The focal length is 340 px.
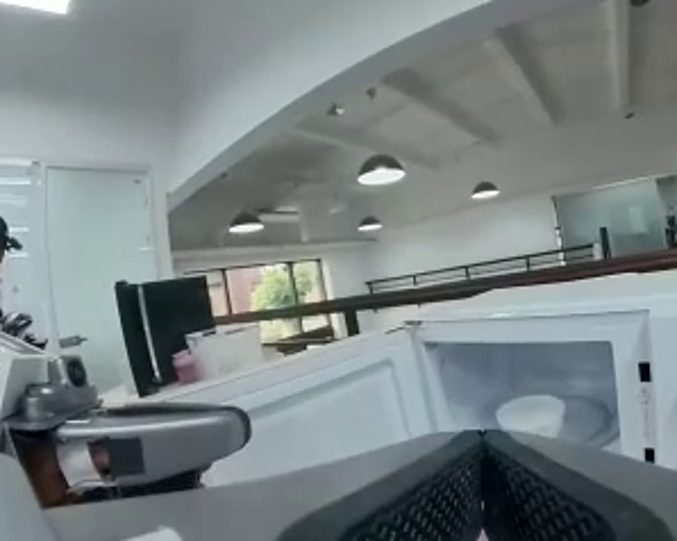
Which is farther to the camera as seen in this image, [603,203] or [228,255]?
[228,255]

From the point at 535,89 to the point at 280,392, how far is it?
5.499m

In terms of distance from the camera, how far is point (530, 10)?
1.106 m

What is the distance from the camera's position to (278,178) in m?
6.119

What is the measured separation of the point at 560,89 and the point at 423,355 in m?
5.679

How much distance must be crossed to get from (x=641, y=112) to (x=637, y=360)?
6055 mm

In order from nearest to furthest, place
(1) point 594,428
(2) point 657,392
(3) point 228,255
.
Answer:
(2) point 657,392, (1) point 594,428, (3) point 228,255

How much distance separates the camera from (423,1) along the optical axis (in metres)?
1.343

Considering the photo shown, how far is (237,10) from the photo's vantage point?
2514 mm

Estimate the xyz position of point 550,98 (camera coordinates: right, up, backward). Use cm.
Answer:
(315.6, 280.9, -431.8)

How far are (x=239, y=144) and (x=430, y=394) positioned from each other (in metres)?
2.404

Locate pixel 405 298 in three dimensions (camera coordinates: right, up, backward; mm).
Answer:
(284, -126, -1496)

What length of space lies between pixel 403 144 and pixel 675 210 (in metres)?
4.665

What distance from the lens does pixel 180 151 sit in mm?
3197

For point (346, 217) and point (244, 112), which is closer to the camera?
point (244, 112)

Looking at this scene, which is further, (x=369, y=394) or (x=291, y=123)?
(x=291, y=123)

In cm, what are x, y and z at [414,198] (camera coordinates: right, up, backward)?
(127.0, 125.4, -586.0)

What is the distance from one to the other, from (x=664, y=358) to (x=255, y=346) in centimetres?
154.6

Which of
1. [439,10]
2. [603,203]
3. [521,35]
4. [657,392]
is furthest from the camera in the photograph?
[603,203]

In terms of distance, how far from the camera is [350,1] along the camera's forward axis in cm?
167.2

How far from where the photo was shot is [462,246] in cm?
548.0

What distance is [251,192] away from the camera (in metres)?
6.069

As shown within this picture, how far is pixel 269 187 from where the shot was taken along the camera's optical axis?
6121mm
